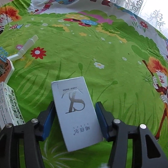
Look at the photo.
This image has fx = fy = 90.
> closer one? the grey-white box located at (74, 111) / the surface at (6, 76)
grey-white box located at (74, 111)
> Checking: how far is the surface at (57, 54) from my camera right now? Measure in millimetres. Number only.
173
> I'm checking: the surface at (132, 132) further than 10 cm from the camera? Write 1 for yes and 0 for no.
0
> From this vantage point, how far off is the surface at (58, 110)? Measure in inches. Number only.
3.5
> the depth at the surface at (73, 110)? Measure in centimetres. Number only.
9.3
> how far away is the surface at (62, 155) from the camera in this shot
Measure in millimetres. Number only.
98
